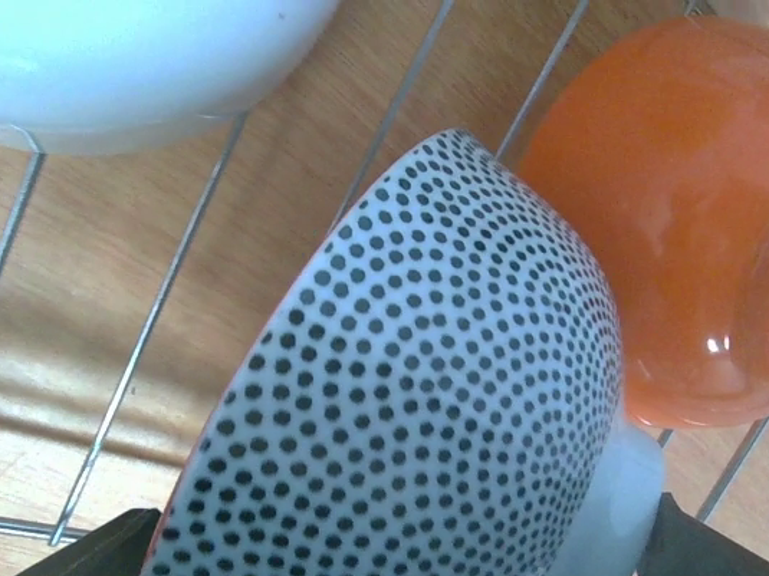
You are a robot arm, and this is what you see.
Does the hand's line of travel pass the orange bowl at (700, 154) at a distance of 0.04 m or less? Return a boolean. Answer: False
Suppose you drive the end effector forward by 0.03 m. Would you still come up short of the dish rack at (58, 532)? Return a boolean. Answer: True
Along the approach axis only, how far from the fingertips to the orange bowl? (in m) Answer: 0.05 m
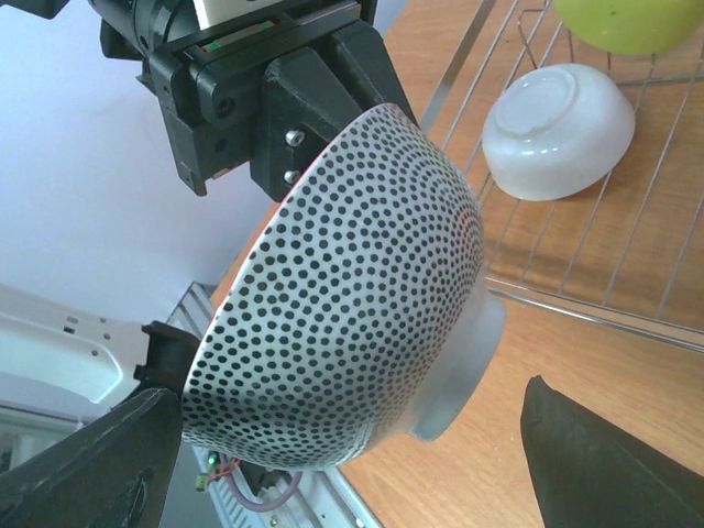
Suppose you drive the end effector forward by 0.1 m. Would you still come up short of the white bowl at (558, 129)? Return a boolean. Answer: True
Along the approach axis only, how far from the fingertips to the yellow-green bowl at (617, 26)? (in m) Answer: 0.27 m
